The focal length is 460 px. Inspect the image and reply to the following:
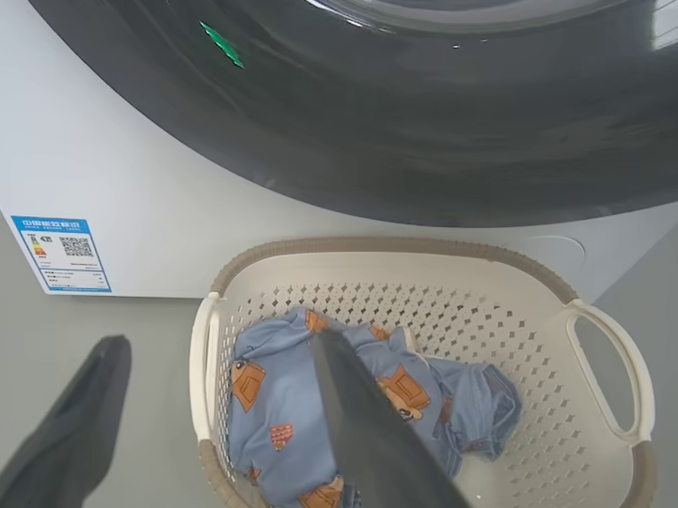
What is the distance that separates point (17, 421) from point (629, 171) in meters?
0.489

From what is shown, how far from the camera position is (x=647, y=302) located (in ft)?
1.924

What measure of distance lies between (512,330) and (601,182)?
15.3 centimetres

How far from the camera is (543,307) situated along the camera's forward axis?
40.2 centimetres

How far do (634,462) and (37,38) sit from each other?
43.2 centimetres

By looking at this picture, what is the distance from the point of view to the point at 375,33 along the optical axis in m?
0.252

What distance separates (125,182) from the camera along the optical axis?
0.323 m

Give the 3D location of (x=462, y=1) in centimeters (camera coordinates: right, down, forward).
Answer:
(6.8, -14.3, 28.5)

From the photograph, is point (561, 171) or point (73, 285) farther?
point (73, 285)

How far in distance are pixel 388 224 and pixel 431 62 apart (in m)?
0.152

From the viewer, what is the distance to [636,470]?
12.21 inches

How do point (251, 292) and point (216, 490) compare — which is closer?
point (216, 490)

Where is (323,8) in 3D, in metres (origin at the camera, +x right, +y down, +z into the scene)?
(-0.008, -0.128, 0.248)

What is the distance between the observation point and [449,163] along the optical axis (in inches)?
11.97

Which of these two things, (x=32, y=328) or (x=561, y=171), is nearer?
(x=561, y=171)

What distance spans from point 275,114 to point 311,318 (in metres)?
0.192

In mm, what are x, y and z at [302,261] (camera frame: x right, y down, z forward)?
(-30, 7, 384)

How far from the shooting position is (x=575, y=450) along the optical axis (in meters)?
0.359

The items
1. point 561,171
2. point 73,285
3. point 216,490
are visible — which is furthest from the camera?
point 73,285

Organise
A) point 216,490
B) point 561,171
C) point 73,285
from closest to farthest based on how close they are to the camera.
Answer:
point 216,490, point 561,171, point 73,285

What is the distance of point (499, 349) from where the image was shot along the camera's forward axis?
1.436 feet

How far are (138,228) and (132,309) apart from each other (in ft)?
0.415

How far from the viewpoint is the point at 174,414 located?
15.48 inches
